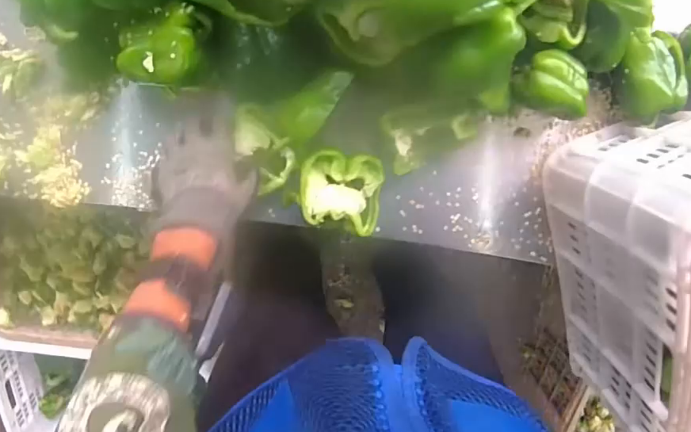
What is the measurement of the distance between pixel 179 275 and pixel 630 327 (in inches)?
17.16

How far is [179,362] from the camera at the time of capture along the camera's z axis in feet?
1.026

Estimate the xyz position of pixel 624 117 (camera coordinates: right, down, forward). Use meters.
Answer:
(0.358, -0.135, 0.540)

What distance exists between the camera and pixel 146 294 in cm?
33.0

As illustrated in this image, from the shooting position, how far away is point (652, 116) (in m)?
0.503

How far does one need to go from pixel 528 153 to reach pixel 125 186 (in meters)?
0.461

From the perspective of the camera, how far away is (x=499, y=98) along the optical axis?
479mm

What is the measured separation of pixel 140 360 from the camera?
0.288m

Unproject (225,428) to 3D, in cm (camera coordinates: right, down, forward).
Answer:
(-9.5, 17.1, 36.0)

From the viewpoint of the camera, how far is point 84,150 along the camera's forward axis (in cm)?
48.3

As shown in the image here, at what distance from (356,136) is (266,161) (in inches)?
4.88

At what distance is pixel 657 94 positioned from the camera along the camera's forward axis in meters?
0.471

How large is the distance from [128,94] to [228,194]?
0.578 feet

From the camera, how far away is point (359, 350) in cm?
32.7

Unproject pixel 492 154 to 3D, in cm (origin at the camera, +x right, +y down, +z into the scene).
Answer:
(16.8, -7.2, 53.7)

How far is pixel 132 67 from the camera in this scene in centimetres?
42.4

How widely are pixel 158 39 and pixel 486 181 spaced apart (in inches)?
14.91
